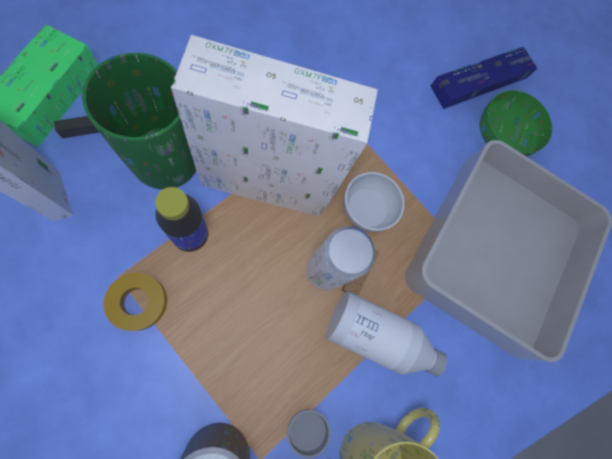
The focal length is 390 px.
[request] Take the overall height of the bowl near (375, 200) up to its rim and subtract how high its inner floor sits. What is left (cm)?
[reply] Approx. 3.0 centimeters.
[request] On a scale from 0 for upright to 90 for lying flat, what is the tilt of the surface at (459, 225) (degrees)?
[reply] Approx. 90 deg.
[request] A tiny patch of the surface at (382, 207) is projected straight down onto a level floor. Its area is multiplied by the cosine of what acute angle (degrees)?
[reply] Approx. 1 deg.
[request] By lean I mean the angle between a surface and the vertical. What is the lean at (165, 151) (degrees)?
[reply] Approx. 1 deg.
